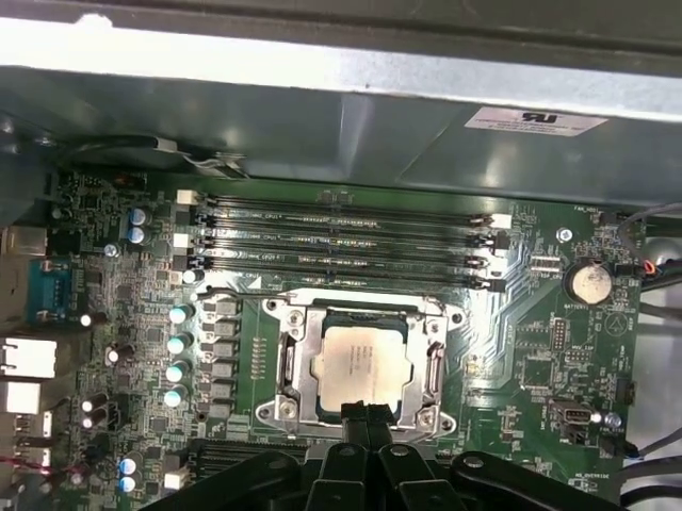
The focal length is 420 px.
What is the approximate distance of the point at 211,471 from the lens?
0.215 metres

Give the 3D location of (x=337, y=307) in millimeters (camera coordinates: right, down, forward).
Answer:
(-2, 24, 215)

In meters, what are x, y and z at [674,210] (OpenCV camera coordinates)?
(0.171, -0.026, 0.213)

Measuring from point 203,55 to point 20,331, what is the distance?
0.624 ft

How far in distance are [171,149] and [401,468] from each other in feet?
0.478

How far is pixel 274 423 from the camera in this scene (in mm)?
218

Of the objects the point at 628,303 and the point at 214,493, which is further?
the point at 628,303

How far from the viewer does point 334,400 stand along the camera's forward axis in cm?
21.2

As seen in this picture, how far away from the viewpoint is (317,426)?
216 mm

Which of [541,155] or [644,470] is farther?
[644,470]

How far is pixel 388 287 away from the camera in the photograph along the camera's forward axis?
0.216m

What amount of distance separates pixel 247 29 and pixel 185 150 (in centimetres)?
12.6

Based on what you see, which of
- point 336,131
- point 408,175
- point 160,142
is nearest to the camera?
point 336,131

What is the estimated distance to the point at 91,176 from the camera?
0.213m

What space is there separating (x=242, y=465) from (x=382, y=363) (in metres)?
0.115

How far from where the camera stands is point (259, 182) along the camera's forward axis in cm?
21.4

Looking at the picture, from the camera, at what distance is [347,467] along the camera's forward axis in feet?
0.338

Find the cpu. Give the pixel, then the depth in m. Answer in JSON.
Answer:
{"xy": [361, 367], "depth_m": 0.211}
